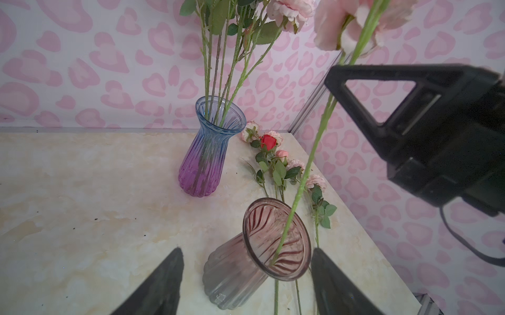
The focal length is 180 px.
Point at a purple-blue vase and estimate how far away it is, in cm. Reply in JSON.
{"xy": [200, 169], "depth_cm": 40.6}
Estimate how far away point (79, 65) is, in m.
0.38
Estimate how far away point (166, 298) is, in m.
0.07
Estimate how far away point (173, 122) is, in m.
0.58
